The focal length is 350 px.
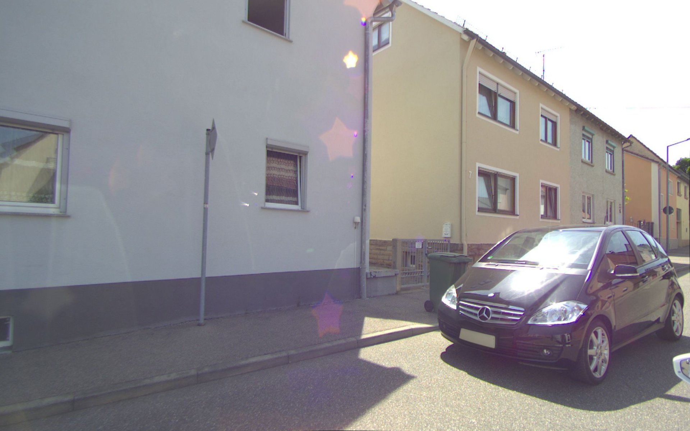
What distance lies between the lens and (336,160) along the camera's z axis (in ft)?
23.6

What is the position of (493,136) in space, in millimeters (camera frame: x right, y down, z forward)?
(4648, -2500, 11260)

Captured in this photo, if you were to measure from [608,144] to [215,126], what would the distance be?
851 inches

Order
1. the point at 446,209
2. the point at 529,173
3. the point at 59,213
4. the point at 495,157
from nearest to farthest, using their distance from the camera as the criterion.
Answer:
the point at 59,213 < the point at 446,209 < the point at 495,157 < the point at 529,173

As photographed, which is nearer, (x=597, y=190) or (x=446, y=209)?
(x=446, y=209)

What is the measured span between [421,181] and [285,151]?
5262 millimetres

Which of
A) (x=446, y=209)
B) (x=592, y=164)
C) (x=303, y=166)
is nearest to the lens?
(x=303, y=166)

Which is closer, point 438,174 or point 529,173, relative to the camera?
point 438,174

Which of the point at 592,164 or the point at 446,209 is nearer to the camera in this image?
the point at 446,209

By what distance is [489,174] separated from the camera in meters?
11.8

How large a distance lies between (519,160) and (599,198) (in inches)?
360

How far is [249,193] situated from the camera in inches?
235

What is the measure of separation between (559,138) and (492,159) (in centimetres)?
560

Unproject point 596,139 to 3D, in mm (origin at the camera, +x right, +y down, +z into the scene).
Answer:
(12540, -3824, 17871)

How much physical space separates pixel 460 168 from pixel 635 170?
24.6 meters

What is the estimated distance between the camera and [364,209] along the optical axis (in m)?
7.69

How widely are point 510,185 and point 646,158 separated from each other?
70.3 ft

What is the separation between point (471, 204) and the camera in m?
10.4

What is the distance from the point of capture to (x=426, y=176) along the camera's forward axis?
1077 centimetres

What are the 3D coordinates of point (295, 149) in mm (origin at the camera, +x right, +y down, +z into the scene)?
(-1006, -1271, 6824)

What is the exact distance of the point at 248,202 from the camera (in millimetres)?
5970

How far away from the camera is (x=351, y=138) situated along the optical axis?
745 centimetres

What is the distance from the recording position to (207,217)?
5.52m
